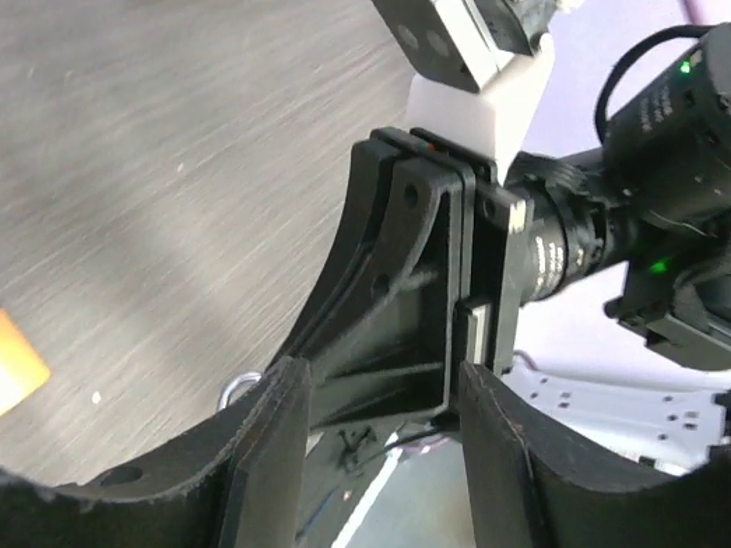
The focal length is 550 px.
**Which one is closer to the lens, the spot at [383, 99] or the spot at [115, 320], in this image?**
the spot at [115, 320]

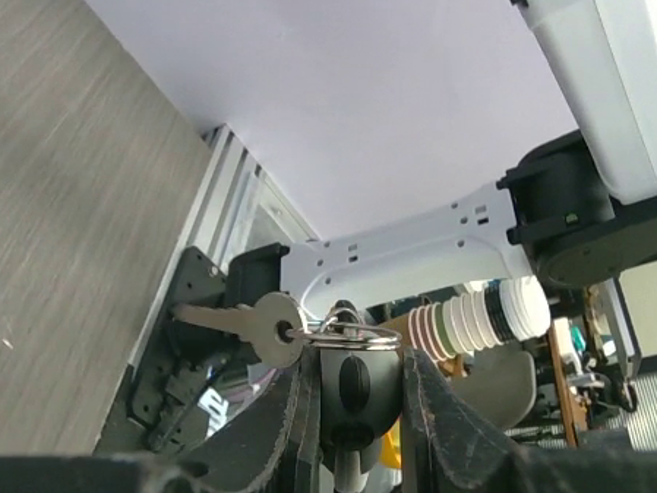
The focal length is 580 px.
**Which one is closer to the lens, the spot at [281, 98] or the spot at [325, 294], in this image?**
the spot at [325, 294]

